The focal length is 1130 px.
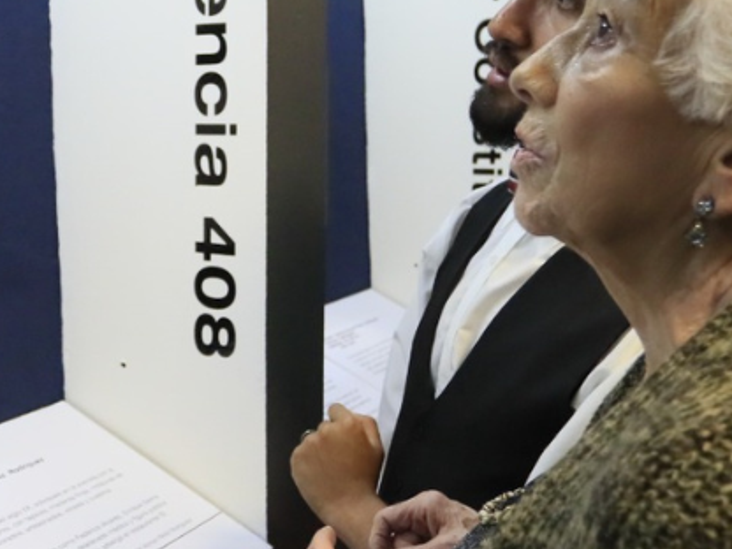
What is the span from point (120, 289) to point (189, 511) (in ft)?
1.48

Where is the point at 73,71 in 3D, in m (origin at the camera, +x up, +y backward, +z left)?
(0.41, -2.17, 0.58)

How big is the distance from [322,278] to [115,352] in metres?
0.44

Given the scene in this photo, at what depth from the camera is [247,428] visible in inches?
84.0

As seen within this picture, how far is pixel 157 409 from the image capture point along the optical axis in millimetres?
2209

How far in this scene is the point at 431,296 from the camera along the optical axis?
178cm

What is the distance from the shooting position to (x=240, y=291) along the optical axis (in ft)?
6.86

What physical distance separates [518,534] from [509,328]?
60 cm

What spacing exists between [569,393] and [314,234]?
82cm

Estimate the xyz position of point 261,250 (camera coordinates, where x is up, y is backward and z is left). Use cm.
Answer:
(4, -205, 19)

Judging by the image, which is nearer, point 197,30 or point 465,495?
point 465,495

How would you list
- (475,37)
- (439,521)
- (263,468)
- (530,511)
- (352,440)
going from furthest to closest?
(475,37) > (263,468) > (352,440) > (439,521) > (530,511)

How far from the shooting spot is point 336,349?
3.21m

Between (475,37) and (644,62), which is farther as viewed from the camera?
(475,37)

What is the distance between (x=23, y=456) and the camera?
203cm

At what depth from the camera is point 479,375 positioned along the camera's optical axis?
1.54 meters

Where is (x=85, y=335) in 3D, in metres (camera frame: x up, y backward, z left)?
(-0.13, -2.26, 0.57)

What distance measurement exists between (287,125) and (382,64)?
5.72 feet

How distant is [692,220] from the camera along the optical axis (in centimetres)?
100

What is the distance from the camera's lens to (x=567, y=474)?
0.96m

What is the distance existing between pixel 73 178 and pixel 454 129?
1.74 m

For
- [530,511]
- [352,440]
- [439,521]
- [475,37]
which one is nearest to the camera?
[530,511]

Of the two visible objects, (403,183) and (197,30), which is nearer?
(197,30)
